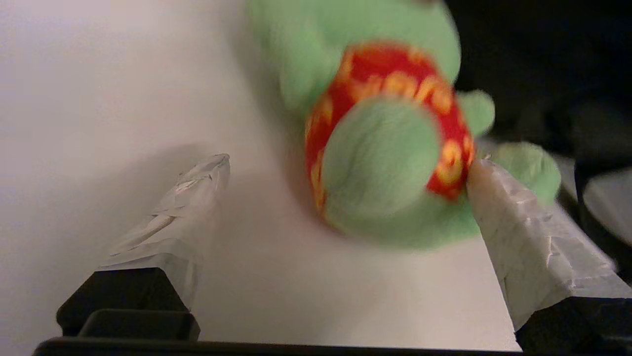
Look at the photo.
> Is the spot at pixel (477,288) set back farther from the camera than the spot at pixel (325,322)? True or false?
true
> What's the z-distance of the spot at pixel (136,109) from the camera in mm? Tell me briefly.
The distance between the lens and the spot at pixel (136,109) is 158 mm.
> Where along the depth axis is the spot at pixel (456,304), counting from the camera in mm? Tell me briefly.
The spot at pixel (456,304) sits 168 mm from the camera.
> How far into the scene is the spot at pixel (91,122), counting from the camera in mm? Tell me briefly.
Measured from the camera, the spot at pixel (91,122) is 144 mm away.
